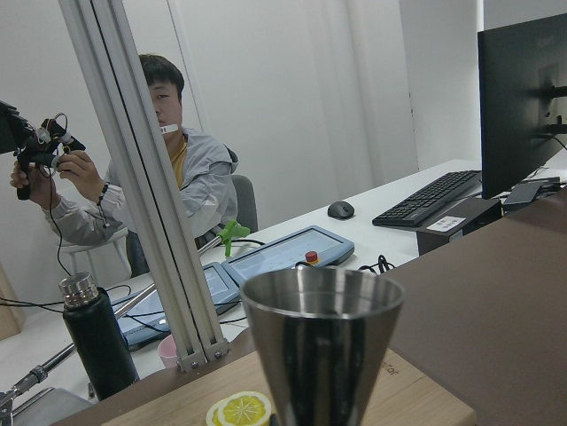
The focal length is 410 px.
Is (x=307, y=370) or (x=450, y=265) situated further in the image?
(x=450, y=265)

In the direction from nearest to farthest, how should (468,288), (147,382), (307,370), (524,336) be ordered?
1. (307,370)
2. (524,336)
3. (147,382)
4. (468,288)

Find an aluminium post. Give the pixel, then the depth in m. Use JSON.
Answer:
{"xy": [141, 185], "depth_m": 0.483}

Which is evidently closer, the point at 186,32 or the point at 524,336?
the point at 524,336

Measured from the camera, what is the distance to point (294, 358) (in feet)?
0.589

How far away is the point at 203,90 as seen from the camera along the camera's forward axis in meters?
2.385

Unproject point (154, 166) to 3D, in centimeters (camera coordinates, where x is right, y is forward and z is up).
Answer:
(-15.3, 48.6, 5.8)

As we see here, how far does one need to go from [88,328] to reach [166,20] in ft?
6.746

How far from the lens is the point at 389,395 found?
42.2cm

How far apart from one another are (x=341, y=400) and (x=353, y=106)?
243.6cm

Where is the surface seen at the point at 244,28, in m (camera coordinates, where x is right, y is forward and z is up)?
(-0.235, 2.425, 1.096)

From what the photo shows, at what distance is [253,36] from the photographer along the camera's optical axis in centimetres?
245.9

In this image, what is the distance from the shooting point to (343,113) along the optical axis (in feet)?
8.117

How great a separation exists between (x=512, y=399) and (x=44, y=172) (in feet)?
3.810

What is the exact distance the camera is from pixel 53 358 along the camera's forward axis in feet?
2.334

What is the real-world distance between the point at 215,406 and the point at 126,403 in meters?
0.149

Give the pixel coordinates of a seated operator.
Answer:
(176, 165)

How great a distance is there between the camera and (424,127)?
224.3 centimetres

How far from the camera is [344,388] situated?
17.5cm
